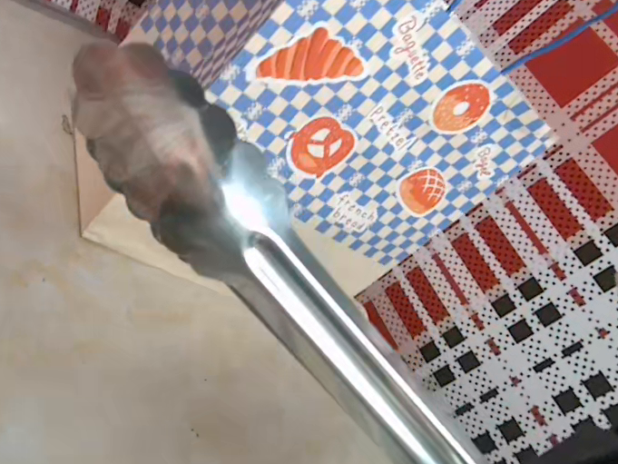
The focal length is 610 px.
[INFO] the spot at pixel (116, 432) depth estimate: 369 millimeters
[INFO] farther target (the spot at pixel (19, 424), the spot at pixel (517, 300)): the spot at pixel (517, 300)
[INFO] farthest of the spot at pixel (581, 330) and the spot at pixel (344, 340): the spot at pixel (581, 330)
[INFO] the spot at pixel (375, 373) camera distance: 196 millimeters
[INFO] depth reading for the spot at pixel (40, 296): 377 millimeters
